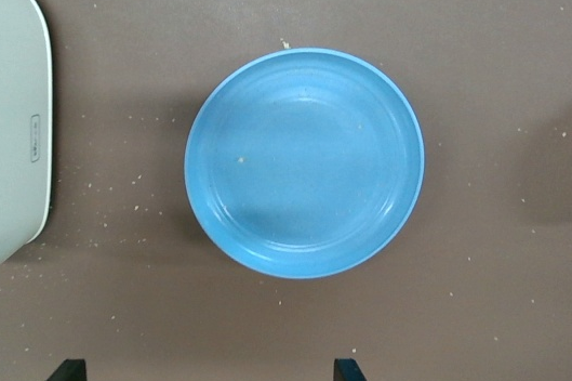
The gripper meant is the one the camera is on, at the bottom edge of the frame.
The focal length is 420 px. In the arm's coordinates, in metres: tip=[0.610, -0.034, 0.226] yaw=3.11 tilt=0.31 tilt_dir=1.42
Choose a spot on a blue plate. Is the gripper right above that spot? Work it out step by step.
Blue plate: pixel (305, 156)
Going straight down, the gripper lands at: (235, 182)
Offset right in the picture ≈ 0.061 m
Offset up in the picture ≈ 0.023 m
Picture right, in the arm's axes = (cos(yaw), sin(yaw)) = (cos(3.11), sin(3.11)) = (-1.000, 0.032)
Picture up, in the arm's axes = (-sin(yaw), cos(yaw)) = (-0.032, -1.000)
Move = offset right × picture right + offset up × picture up = 0.061 × (-1.000, 0.032) + 0.023 × (-0.032, -1.000) = (-0.062, -0.021) m
Target = tip + move = (0.610, -0.034) + (-0.062, -0.021) = (0.548, -0.055) m
Distance to move = √((-0.062)² + (-0.021)²) = 0.065 m
Lined up (within 0.02 m)? 0.065 ≥ 0.02, so no
